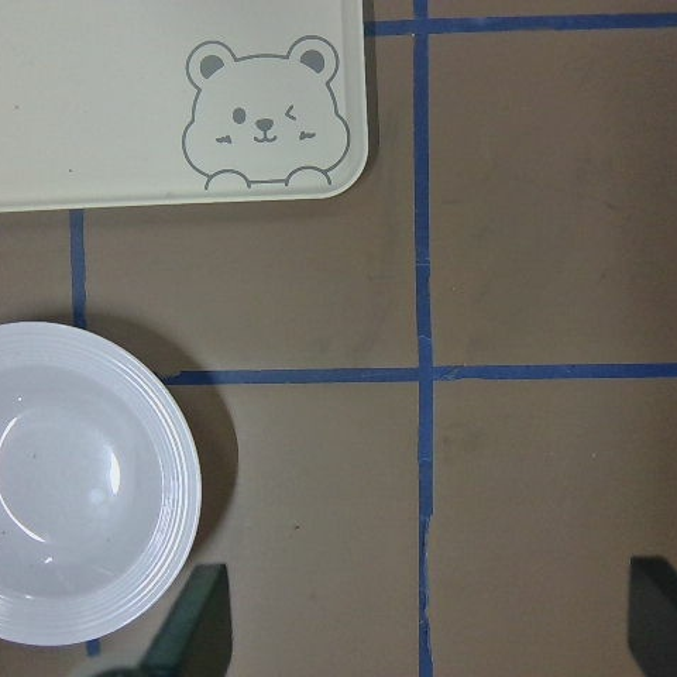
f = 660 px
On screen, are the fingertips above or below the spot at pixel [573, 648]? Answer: above
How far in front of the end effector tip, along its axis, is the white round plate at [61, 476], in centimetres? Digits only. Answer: 30.3
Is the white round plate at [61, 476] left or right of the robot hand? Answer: left
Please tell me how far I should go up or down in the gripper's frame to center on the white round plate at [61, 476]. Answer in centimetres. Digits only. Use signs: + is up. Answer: -7.5
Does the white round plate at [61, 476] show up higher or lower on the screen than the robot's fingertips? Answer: higher
